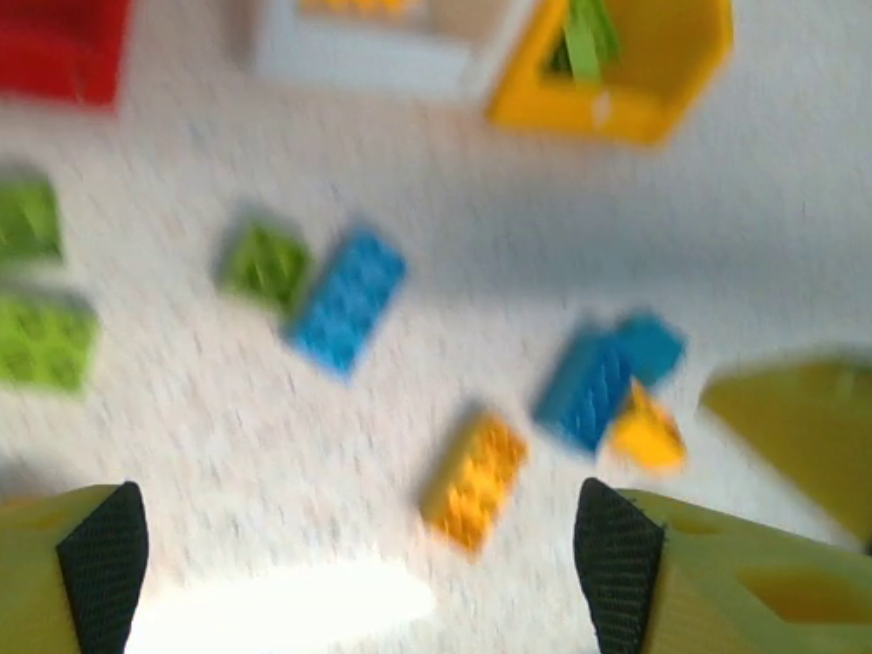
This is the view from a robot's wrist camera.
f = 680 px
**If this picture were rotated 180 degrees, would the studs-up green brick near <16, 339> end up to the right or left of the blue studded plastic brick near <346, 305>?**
Right.

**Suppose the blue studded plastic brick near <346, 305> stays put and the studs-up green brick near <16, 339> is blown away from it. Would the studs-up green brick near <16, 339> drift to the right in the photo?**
No.

